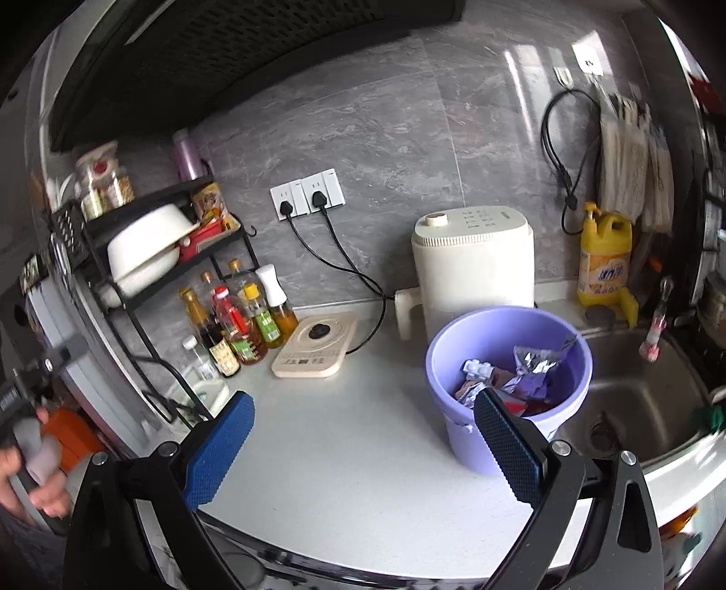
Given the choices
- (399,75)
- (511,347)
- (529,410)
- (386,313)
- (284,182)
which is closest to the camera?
(529,410)

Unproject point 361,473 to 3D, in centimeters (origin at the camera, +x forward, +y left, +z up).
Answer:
(36.1, 0.3, -23.9)

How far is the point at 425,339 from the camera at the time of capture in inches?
23.54

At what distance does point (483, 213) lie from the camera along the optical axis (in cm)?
43.8

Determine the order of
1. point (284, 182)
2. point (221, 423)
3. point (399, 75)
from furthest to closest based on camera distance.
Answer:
point (284, 182) > point (399, 75) > point (221, 423)

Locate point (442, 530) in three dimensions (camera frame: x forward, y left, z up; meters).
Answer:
(0.253, -0.097, -0.270)

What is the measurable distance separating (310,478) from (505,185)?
653mm

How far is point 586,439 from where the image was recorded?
0.957ft

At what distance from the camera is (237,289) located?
2.236 feet

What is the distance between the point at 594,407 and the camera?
333mm

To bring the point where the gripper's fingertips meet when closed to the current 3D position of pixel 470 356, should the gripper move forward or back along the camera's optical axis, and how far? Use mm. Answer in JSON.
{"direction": "forward", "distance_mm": 240}

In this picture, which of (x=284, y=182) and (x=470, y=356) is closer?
(x=470, y=356)

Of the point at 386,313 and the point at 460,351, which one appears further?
the point at 386,313

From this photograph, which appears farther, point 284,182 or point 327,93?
point 284,182

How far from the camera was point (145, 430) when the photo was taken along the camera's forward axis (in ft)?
1.814

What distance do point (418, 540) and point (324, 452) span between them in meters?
0.213

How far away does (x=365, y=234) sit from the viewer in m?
0.625

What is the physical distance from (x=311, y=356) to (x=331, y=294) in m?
0.197

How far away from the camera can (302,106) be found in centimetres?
48.5

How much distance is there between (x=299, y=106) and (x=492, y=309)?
1.855 ft

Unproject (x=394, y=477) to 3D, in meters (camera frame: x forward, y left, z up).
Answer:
(0.342, -0.045, -0.236)

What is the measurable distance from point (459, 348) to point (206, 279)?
0.641 metres

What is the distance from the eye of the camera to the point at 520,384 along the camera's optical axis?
291 millimetres

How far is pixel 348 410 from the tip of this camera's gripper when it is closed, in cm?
37.9

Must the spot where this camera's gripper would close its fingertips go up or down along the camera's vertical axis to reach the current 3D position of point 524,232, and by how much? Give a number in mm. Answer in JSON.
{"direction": "up", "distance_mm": 148}

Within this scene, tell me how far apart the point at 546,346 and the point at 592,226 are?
341mm

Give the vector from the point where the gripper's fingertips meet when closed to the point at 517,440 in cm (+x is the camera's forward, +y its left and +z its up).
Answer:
(-5.9, -4.6, -0.3)
